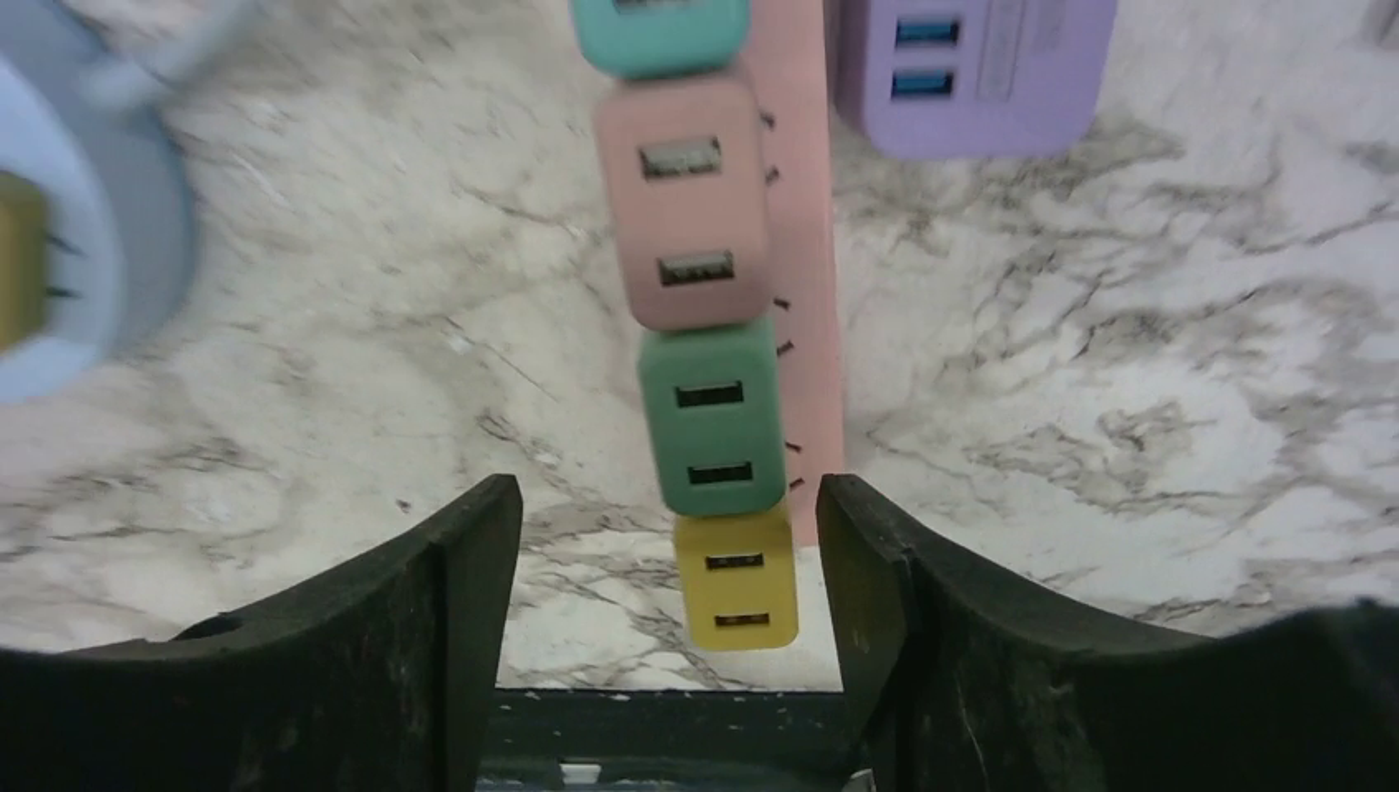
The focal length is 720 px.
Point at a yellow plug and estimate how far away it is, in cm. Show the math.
Position in the image: (736, 581)
Opposite edges: (681, 586), (794, 571)
Size in pixels = sqrt((794 - 681)^2 + (586 - 571)^2) = 114 px
True size ≈ 2.5 cm
Distance = focal length * true size / size in pixels = 720 * 2.5 / 114 = 15.8 cm
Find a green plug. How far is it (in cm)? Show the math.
Position in the image: (713, 421)
Opposite edges: (649, 427), (778, 415)
Size in pixels = sqrt((778 - 649)^2 + (427 - 415)^2) = 130 px
True size ≈ 2.4 cm
Distance = focal length * true size / size in pixels = 720 * 2.4 / 130 = 13.3 cm
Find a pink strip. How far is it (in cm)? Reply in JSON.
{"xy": [809, 248], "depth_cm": 16.3}
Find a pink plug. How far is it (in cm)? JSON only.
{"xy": [680, 205], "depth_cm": 11.4}
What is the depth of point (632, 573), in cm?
25.2
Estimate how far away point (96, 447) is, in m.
0.227
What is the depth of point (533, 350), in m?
0.209
